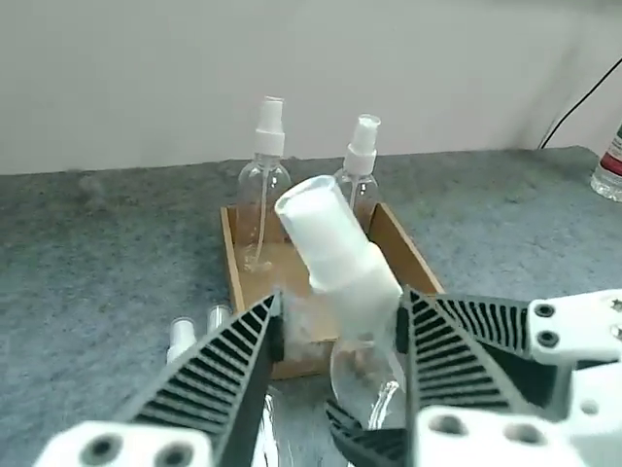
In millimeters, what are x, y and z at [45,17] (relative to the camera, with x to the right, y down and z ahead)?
(-227, -184, 375)

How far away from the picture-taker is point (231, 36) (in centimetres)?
43.2

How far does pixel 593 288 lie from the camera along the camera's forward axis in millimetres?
408

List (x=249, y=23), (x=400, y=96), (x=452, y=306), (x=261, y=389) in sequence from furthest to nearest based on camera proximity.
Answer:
(x=400, y=96) → (x=249, y=23) → (x=452, y=306) → (x=261, y=389)

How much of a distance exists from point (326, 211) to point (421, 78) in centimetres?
46.4

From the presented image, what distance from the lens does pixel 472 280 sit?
15.60 inches

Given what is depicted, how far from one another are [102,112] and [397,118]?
1.094ft

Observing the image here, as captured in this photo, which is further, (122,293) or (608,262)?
(608,262)

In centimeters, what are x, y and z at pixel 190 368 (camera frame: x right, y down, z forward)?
(-2.6, 2.9, 9.6)

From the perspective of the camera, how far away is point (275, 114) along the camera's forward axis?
322 mm

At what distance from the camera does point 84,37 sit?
1.288 ft

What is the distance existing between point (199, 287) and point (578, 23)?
562mm

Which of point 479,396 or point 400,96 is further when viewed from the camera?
point 400,96

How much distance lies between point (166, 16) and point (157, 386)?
40.1 cm

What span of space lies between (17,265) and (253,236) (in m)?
0.18

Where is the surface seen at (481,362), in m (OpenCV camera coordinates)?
(0.036, 0.027, 0.092)

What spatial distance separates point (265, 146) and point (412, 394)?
264 mm

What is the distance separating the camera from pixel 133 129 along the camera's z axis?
0.45m

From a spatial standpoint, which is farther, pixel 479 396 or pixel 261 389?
pixel 261 389

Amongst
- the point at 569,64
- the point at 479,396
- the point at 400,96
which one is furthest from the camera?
the point at 569,64

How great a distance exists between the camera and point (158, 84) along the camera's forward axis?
1.429 ft

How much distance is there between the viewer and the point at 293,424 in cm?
27.1

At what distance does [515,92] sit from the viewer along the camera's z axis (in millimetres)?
584
